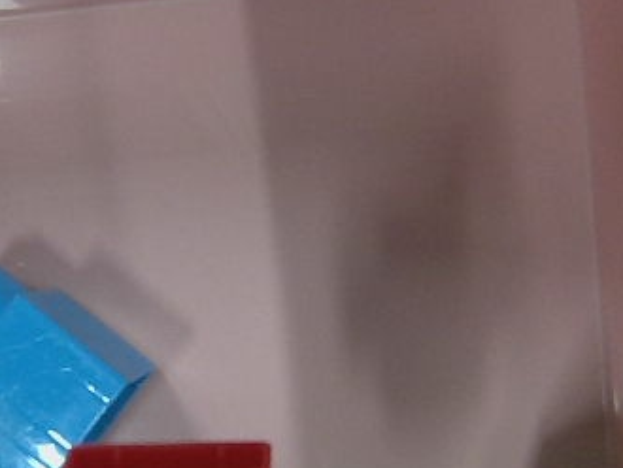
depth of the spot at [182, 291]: 10.1 inches
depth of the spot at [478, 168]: 10.1 inches
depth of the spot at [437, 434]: 10.0 inches
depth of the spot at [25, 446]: 8.8 inches
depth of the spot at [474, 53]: 10.1 inches
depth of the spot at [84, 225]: 10.2 inches
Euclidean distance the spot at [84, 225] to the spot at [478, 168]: 4.6 inches
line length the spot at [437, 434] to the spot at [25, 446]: 4.5 inches
